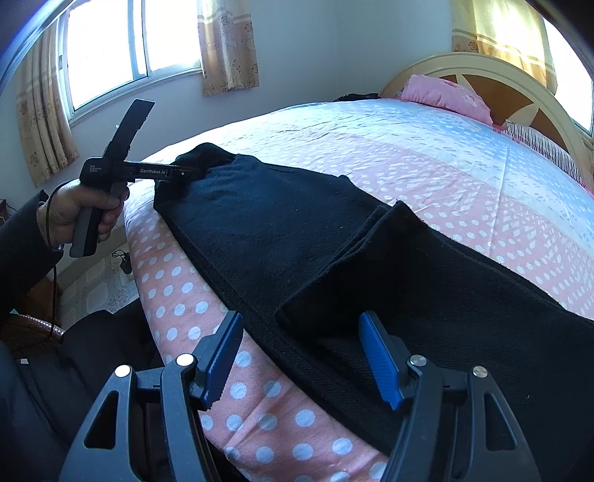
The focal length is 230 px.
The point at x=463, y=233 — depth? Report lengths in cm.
17.6 cm
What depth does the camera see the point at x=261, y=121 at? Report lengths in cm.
57.0 cm
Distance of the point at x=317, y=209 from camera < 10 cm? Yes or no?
no
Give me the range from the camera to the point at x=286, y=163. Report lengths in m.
0.308 m
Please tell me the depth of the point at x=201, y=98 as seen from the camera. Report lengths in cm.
107.4 cm
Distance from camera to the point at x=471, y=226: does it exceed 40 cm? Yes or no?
no
